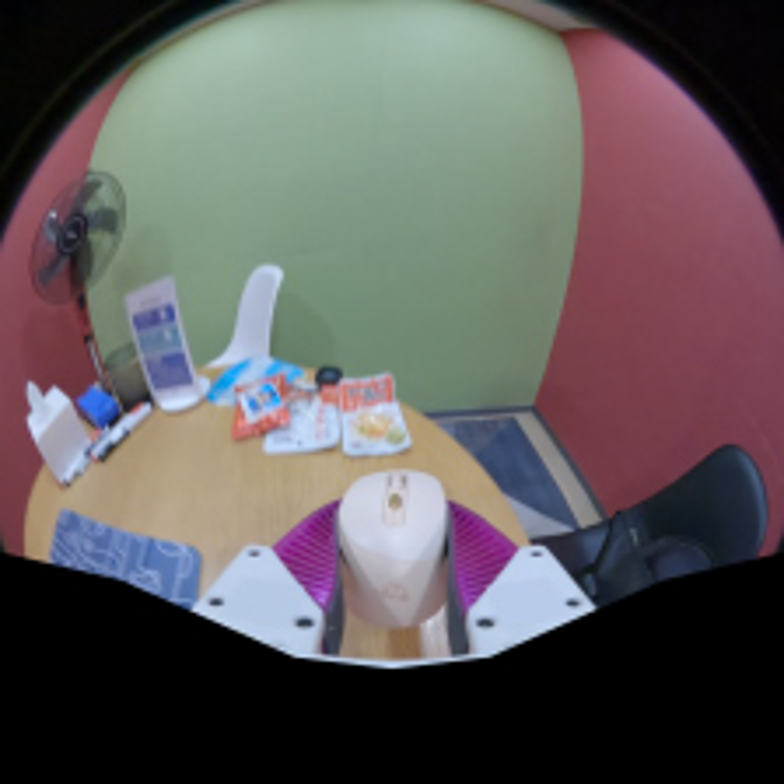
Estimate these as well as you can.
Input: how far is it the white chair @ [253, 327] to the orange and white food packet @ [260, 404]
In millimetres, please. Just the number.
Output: 545
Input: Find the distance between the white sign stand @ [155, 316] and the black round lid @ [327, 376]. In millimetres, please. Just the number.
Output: 296
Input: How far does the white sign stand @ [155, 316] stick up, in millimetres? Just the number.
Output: 192
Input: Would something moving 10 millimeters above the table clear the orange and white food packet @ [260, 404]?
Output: No.
